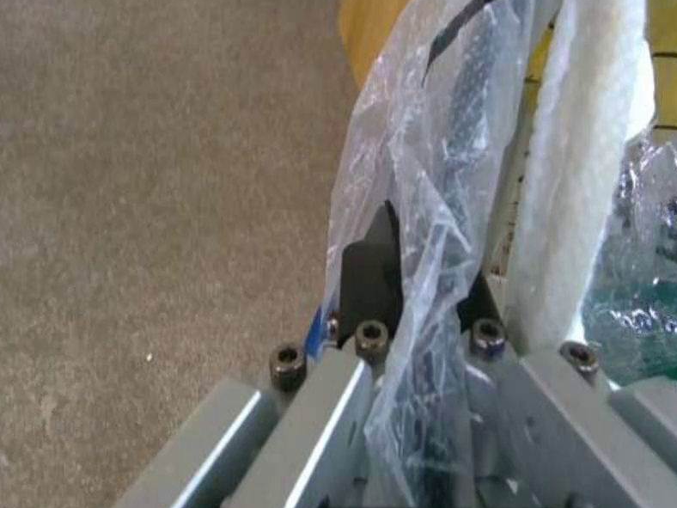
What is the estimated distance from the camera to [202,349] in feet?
1.345

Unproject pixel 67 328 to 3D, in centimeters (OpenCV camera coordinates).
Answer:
(-24.3, 5.0, 38.8)

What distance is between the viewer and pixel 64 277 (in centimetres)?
40.7

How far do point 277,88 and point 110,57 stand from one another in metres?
0.212

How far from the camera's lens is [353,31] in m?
0.659

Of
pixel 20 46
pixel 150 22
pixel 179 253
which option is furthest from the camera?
pixel 150 22

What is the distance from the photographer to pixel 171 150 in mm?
500

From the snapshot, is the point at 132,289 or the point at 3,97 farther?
the point at 3,97

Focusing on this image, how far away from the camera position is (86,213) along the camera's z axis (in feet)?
1.442

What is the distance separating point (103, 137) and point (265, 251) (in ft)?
0.685

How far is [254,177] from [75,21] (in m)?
0.288

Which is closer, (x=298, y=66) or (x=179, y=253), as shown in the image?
(x=179, y=253)

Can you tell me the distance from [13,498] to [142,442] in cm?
8.7

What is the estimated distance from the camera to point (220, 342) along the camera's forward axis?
417mm

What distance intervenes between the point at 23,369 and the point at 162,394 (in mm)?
111

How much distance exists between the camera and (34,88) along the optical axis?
490 millimetres

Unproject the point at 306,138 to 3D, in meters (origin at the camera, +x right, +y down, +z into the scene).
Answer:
(-0.043, -0.117, 0.568)

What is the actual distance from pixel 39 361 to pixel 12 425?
42 millimetres

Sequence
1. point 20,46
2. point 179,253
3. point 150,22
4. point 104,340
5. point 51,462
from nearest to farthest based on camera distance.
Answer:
point 51,462, point 104,340, point 179,253, point 20,46, point 150,22

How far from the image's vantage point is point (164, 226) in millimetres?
456

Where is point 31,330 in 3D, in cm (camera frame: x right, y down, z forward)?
(-26.8, 5.0, 38.0)

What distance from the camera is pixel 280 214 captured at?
502 mm

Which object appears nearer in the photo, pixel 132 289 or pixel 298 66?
pixel 132 289
